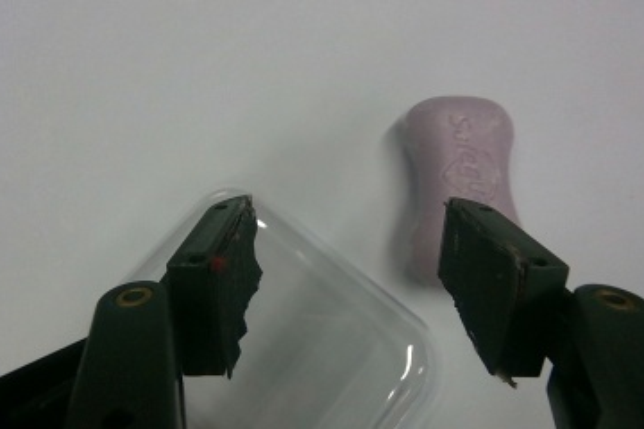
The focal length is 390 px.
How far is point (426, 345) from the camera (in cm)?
17.4
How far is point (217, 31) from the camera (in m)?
0.23
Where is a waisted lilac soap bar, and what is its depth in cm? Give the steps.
Location: (458, 127)
Endpoints: (420, 191), (509, 185)
Size in pixels = √((509 − 420)² + (191 − 185)²) = 89 px
Actual size ≈ 3.8 cm
Distance from the camera = focal length × actual size ÷ size in pixels = 390 × 3.8 ÷ 89 = 16.7 cm
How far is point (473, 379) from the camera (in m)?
0.17
